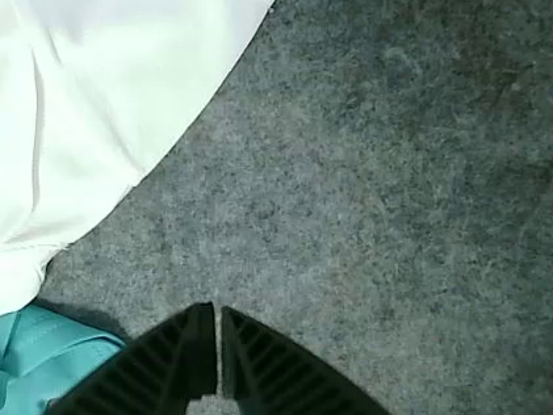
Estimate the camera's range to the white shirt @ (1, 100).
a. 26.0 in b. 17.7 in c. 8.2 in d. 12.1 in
c. 8.2 in
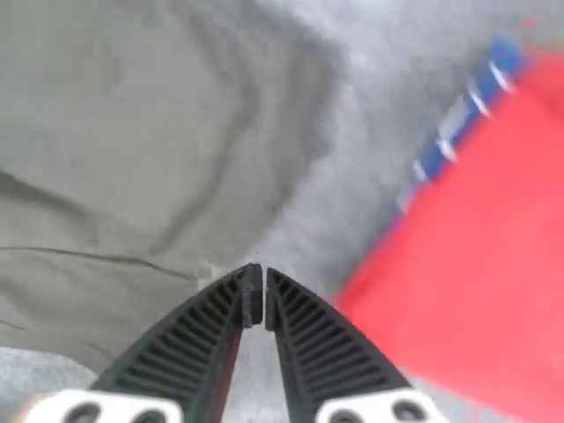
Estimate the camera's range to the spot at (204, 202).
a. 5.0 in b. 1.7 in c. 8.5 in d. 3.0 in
c. 8.5 in
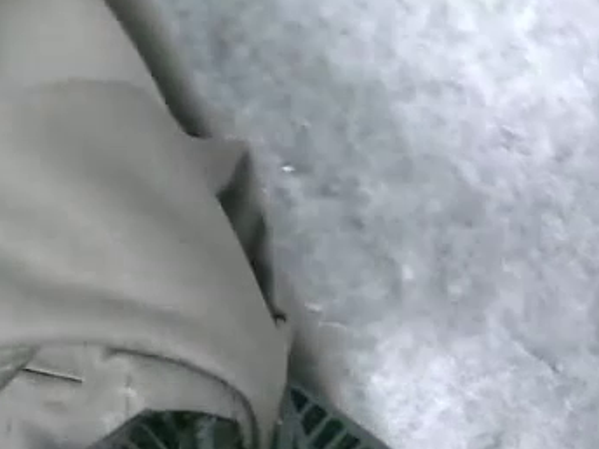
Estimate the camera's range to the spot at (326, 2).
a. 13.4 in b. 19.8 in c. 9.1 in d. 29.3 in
c. 9.1 in
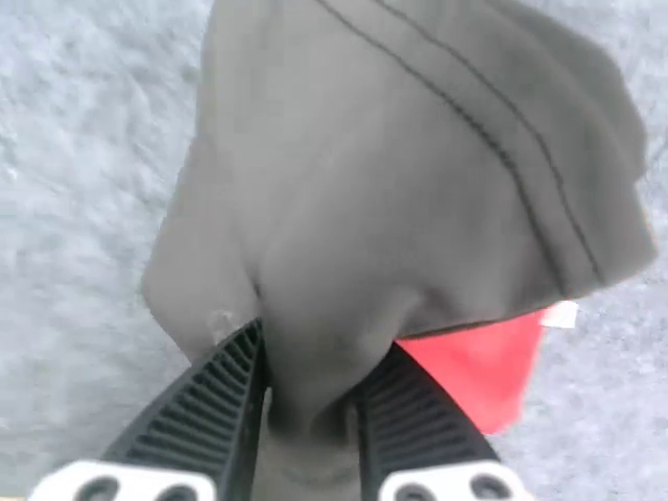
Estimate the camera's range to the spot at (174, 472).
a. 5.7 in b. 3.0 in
b. 3.0 in
